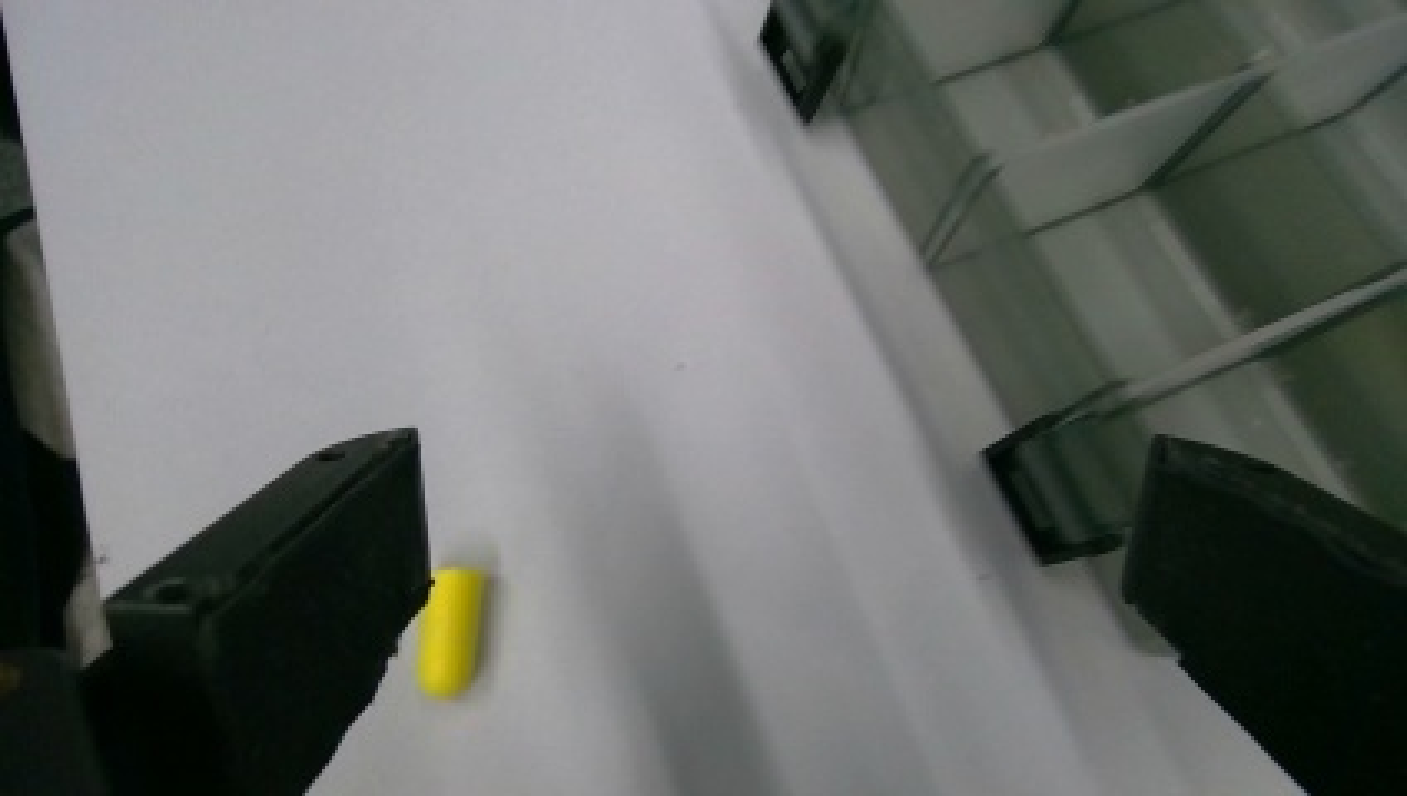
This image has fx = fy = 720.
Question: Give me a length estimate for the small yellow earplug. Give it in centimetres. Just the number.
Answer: 2.5

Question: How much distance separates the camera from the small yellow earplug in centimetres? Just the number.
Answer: 14.0

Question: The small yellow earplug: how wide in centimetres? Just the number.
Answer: 1.0

